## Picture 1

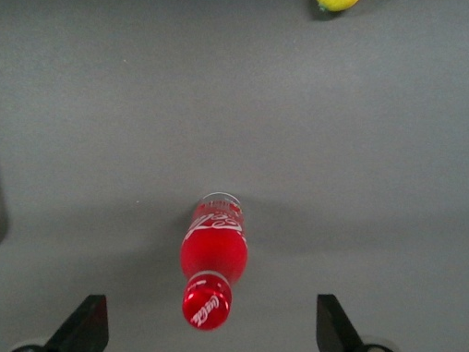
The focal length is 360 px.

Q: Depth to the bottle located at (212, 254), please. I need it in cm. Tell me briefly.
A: The depth of the bottle located at (212, 254) is 23.0 cm.
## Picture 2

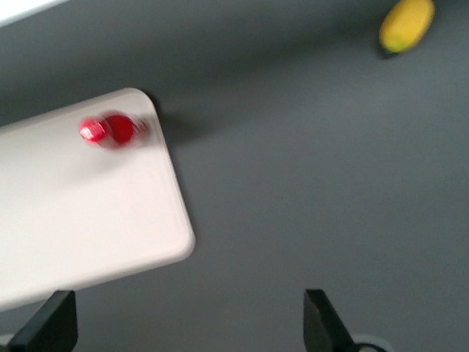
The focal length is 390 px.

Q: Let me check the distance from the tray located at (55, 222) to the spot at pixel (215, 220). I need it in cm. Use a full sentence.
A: The straight-line distance between the tray located at (55, 222) and the spot at pixel (215, 220) is 24.9 cm.
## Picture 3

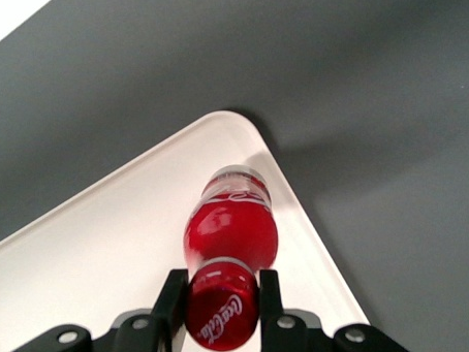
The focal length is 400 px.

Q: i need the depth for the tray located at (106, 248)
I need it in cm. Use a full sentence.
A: Measured from the camera, the tray located at (106, 248) is 37.0 cm away.
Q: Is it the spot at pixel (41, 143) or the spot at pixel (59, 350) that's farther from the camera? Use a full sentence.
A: Of the spot at pixel (41, 143) and the spot at pixel (59, 350), the one farther from the camera is the spot at pixel (41, 143).
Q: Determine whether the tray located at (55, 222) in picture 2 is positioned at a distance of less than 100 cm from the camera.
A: yes
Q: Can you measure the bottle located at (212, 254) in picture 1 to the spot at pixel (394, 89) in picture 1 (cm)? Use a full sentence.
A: The 3D distance between the bottle located at (212, 254) in picture 1 and the spot at pixel (394, 89) in picture 1 comes to 24.4 cm.
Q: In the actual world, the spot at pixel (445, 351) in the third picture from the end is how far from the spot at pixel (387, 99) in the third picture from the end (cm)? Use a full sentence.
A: The vector from the spot at pixel (445, 351) in the third picture from the end to the spot at pixel (387, 99) in the third picture from the end has a length of 28.4 cm.
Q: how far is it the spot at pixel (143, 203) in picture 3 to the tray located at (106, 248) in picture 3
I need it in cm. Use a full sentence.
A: The 3D distance between the spot at pixel (143, 203) in picture 3 and the tray located at (106, 248) in picture 3 comes to 5.8 cm.
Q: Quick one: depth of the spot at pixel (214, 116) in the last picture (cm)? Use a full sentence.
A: The depth of the spot at pixel (214, 116) in the last picture is 33.4 cm.
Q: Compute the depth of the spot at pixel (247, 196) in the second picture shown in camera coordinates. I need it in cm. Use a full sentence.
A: Relative to the camera, the spot at pixel (247, 196) in the second picture shown sits at a depth of 59.6 cm.
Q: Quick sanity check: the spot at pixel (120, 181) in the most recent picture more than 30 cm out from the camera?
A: yes
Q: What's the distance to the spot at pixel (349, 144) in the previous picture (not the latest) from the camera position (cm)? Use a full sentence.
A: In camera coordinates, the spot at pixel (349, 144) in the previous picture (not the latest) has a depth of 59.4 cm.
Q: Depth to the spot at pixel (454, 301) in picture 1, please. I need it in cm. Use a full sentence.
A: The spot at pixel (454, 301) in picture 1 is at a depth of 38.0 cm.
